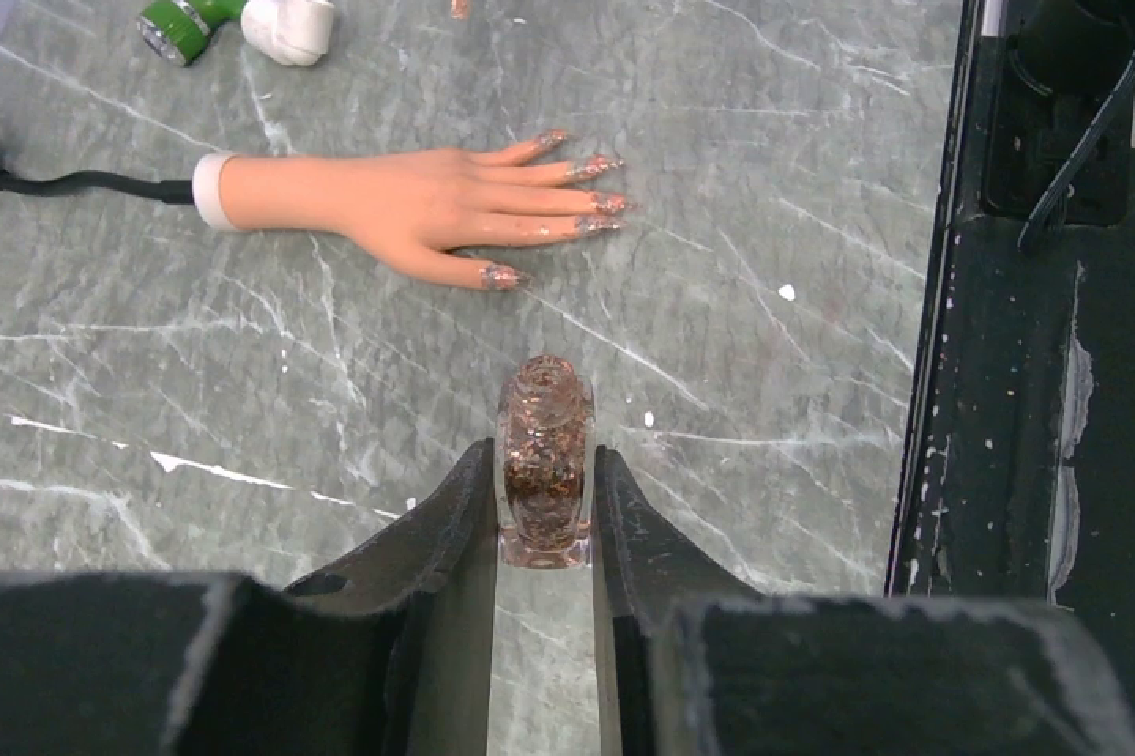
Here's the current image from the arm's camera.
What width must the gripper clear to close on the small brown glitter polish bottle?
1.6 centimeters.
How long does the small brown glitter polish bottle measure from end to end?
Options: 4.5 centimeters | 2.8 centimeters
4.5 centimeters
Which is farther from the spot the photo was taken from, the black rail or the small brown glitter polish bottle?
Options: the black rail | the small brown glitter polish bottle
the black rail
